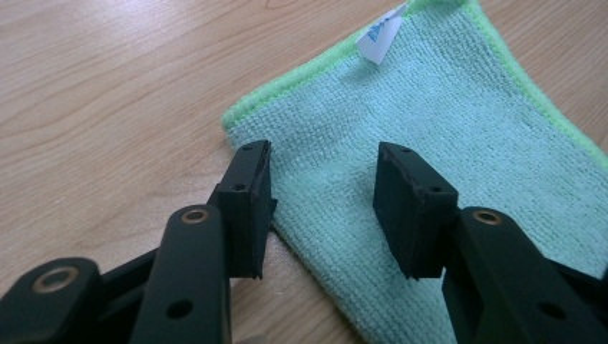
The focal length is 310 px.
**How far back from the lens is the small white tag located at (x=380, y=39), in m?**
0.126m

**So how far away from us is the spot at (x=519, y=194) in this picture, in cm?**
11.1cm

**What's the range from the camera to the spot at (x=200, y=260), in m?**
0.059m

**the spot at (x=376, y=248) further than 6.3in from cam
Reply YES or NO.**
NO

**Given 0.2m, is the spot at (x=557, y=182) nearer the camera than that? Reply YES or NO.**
YES

